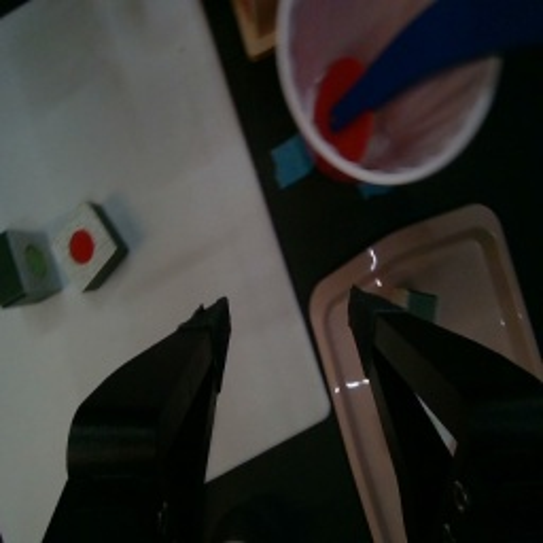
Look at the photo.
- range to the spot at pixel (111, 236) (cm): 24.4
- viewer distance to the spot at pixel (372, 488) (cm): 25.6
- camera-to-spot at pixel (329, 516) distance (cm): 25.9
